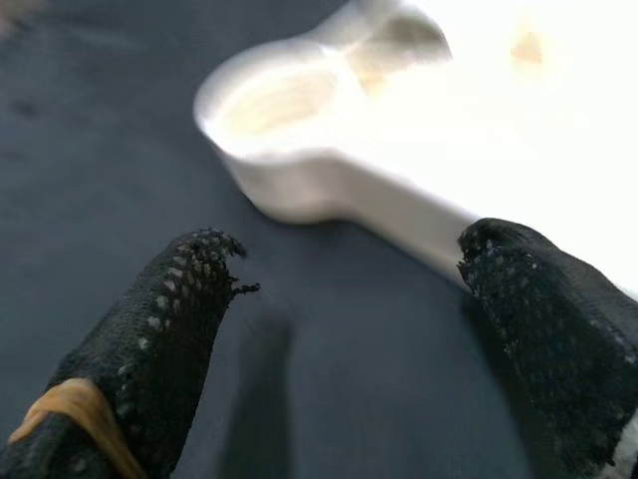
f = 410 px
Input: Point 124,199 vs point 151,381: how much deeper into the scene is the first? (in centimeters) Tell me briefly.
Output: Point 124,199 is more remote from the camera than point 151,381 by 11.2 cm.
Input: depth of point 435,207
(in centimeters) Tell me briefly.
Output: The distance from the camera to point 435,207 is 11.2 cm.
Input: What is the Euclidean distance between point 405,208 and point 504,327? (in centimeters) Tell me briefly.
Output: Point 504,327 lies at a distance from point 405,208 of about 4.6 cm.
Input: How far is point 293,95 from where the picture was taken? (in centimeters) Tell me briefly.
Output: Point 293,95 has a depth from the camera of 14.5 cm.
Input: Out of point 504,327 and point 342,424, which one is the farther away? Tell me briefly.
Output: Checking point 504,327 against point 342,424, the farther from the camera turns out to be point 342,424.
